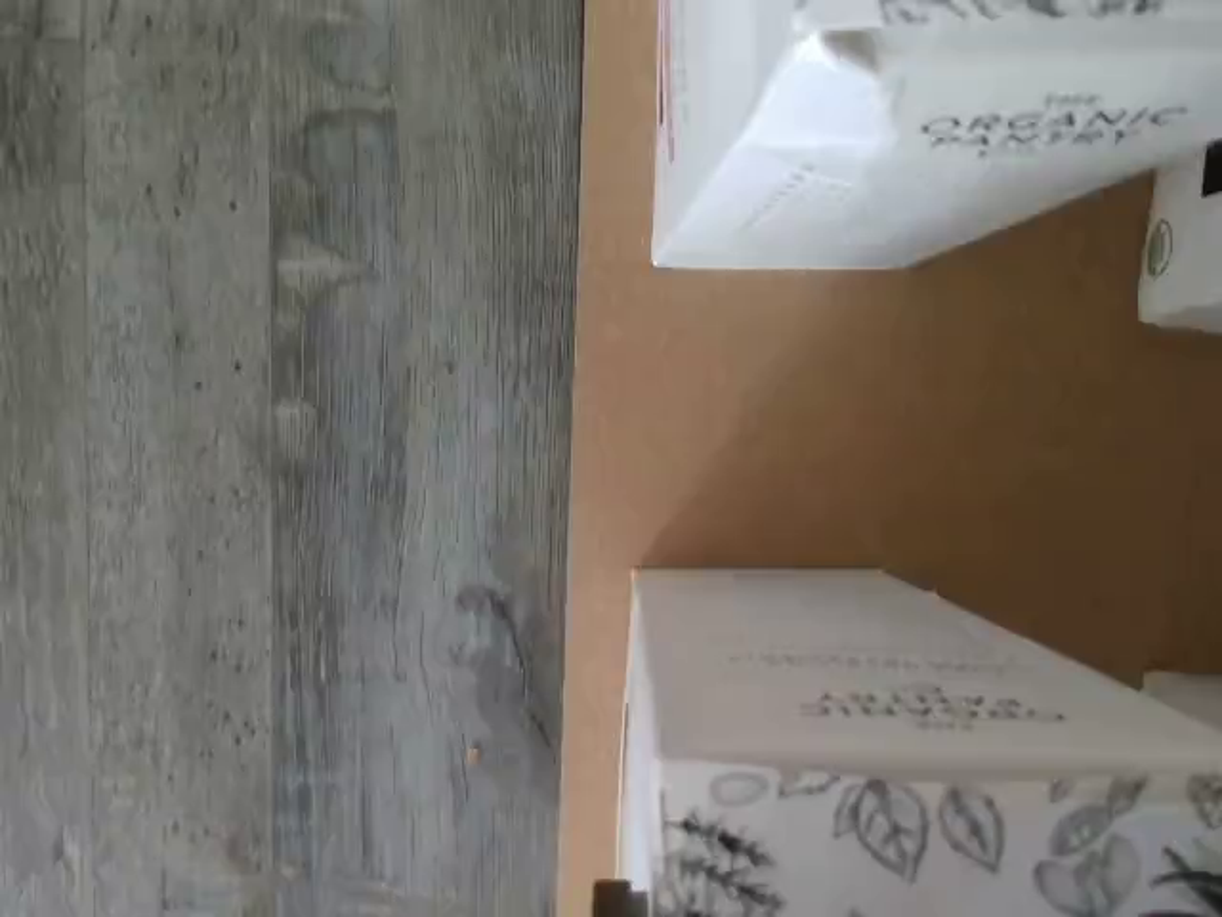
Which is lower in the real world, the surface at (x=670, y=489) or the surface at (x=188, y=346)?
surface at (x=188, y=346)
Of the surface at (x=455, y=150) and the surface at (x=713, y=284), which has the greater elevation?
surface at (x=713, y=284)
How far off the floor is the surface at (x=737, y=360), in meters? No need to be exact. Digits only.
0.07
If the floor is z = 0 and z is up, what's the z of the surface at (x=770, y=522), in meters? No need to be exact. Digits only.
0.07
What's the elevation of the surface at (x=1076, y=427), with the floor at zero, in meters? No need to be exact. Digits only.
0.08
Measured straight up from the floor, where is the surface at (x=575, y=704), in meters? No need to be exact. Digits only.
0.07
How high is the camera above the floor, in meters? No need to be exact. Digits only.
0.37
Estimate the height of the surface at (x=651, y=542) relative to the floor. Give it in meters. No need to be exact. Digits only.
0.07
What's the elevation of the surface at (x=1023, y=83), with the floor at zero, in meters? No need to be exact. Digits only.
0.25
